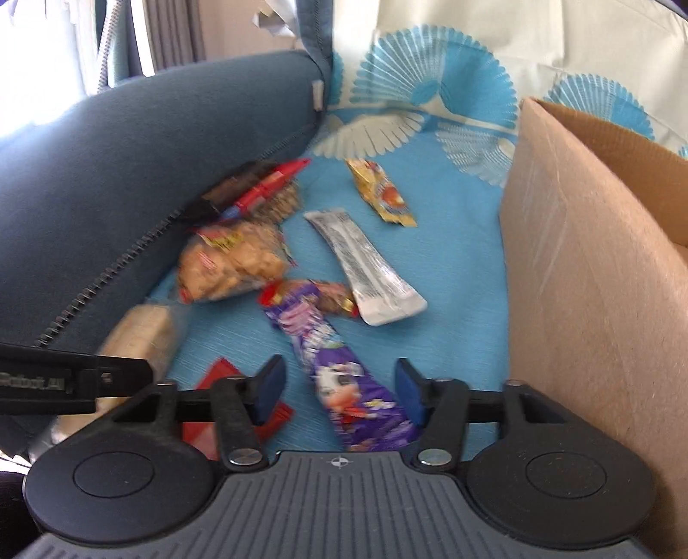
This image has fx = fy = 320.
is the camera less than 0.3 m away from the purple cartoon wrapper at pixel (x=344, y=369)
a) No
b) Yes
b
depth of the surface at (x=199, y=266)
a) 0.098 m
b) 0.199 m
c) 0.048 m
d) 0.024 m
b
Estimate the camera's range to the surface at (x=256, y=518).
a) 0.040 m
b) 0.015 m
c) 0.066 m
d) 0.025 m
a
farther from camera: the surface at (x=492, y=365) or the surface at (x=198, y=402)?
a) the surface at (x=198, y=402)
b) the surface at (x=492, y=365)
b
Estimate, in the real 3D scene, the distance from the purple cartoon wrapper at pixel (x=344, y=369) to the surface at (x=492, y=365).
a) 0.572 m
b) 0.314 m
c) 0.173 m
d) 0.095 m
d
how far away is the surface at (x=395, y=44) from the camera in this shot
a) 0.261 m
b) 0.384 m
b
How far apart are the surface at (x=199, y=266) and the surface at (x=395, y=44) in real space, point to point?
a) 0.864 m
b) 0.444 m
b
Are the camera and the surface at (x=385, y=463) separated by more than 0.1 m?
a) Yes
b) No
b
